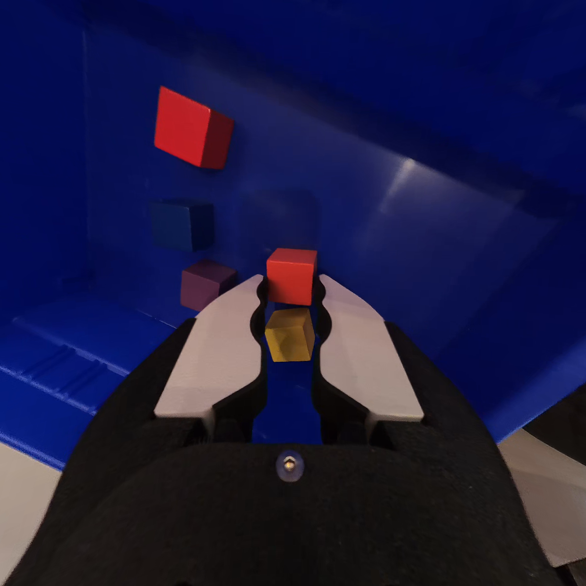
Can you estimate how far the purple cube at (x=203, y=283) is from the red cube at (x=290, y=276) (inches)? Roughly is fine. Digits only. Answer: 2
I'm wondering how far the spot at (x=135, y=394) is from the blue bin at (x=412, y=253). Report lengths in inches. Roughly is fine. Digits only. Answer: 6
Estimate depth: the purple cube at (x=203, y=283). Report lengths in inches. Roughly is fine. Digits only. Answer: 6
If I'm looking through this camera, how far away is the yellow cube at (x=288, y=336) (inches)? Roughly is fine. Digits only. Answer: 6
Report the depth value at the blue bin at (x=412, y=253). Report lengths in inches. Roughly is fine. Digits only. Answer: 5
